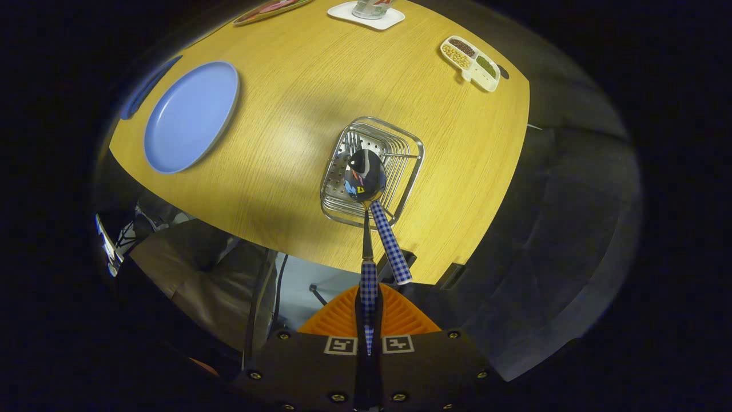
Q: From the viewpoint of this shot, is the checked handle located at (368, 274) under 0.056m away?
A. No B. Yes
A: A.
Q: Looking at this photo, what's the depth of the point at (226, 224)?
A. 0.21m B. 0.11m
A: A.
Q: Estimate how far from the lens the point at (297, 183) is.
A. 0.11m B. 0.23m
A: B.
Q: From the camera's viewpoint, is the point at (252, 234) closer in than the point at (359, 323)?
A. No B. Yes
A: A.
Q: Estimate depth: the point at (503, 118).
A. 0.29m B. 0.40m
A: A.
Q: Do you think the point at (433, 245) or the point at (392, 144) is closer to the camera?
A. the point at (392, 144) B. the point at (433, 245)
A: A.
